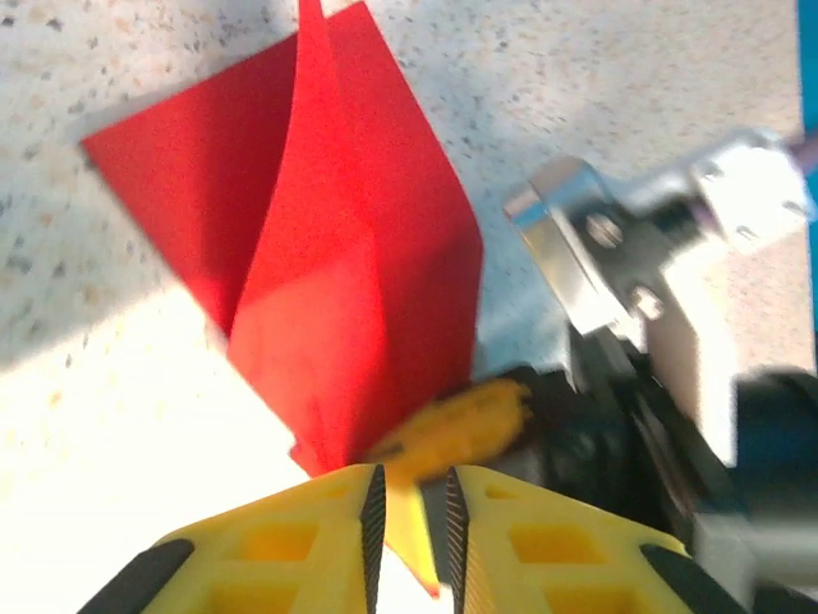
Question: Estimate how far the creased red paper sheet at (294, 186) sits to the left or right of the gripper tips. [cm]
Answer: left by 3.5cm

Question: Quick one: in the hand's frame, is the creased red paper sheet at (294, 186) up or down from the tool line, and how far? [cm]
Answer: up by 3.9cm

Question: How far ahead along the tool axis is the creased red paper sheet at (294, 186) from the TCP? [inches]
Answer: 2.8in

